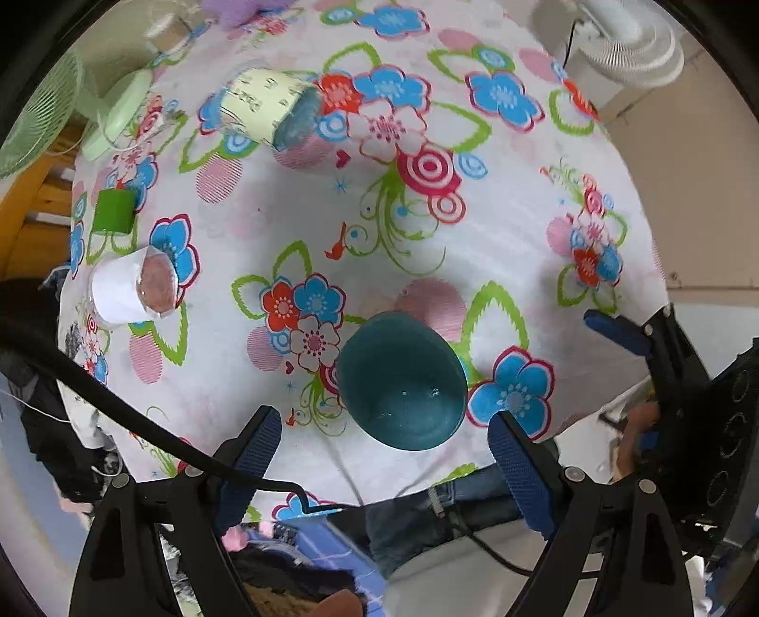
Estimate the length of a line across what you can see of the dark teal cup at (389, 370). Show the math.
Actual size ≈ 6.2 cm
Endpoints: (353, 335), (453, 434)
Size in pixels = √((453 - 353)² + (434 - 335)²) = 141 px
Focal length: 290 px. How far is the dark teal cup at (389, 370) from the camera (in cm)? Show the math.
Depth = focal length · actual size / size in pixels = 290 · 6.2 / 141 = 12.8 cm
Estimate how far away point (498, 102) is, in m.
0.200
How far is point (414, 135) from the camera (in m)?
0.208
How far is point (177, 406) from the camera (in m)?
0.237
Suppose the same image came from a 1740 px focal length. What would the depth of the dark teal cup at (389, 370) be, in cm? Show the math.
Depth = focal length · actual size / size in pixels = 1740 · 6.2 / 141 = 76.5 cm
